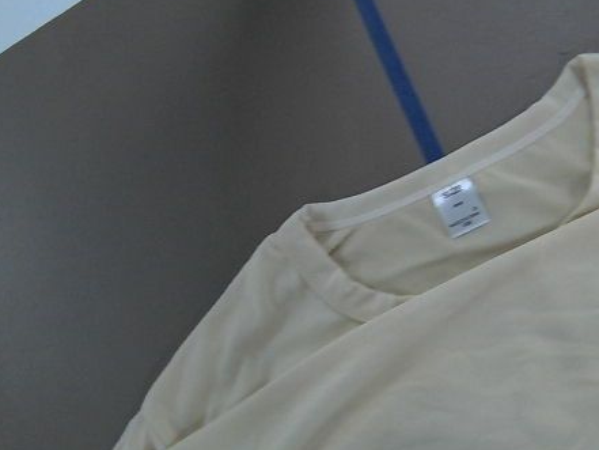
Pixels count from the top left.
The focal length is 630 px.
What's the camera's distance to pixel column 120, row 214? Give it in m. 0.395 meters
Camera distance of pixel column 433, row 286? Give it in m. 0.315 meters
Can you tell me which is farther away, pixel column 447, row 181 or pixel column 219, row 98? Pixel column 219, row 98
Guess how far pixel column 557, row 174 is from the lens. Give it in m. 0.304 meters
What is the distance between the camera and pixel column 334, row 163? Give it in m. 0.350 meters
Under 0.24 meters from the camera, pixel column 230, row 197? No
